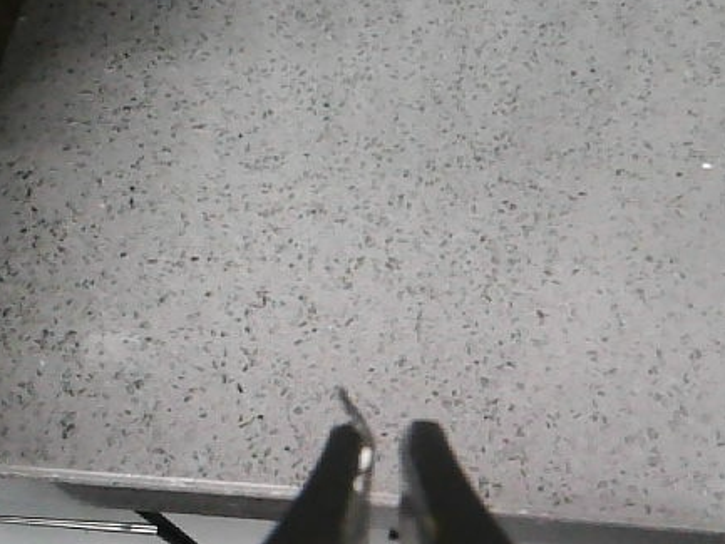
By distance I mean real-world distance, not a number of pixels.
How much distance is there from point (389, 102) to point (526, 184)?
0.201ft

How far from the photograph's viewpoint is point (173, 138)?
0.302 metres

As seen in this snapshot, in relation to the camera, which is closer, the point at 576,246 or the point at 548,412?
the point at 548,412

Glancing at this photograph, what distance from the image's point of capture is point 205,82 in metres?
0.313

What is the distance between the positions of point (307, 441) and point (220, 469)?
2.7 centimetres

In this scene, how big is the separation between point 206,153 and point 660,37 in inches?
7.06

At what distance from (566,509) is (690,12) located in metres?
0.203

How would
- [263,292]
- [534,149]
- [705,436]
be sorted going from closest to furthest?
[705,436], [263,292], [534,149]

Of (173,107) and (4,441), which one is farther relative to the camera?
(173,107)

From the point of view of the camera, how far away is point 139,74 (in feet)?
1.036

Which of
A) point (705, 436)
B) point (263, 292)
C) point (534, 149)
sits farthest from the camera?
point (534, 149)

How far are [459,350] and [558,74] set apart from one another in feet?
0.393

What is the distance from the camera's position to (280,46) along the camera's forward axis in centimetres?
32.1

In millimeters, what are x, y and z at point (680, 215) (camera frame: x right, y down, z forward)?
(109, -20, 279)

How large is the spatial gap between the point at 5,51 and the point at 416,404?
21.0cm

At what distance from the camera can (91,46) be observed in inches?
12.71

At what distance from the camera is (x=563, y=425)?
24.8 centimetres

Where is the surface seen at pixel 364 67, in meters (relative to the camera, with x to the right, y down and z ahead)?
(0.001, -0.079, 0.315)

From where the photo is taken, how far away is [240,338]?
265mm

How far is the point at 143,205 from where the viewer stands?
0.949ft

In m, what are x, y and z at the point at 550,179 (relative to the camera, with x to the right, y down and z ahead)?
(0.067, -0.033, 0.288)

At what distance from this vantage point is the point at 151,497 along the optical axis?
25.9cm
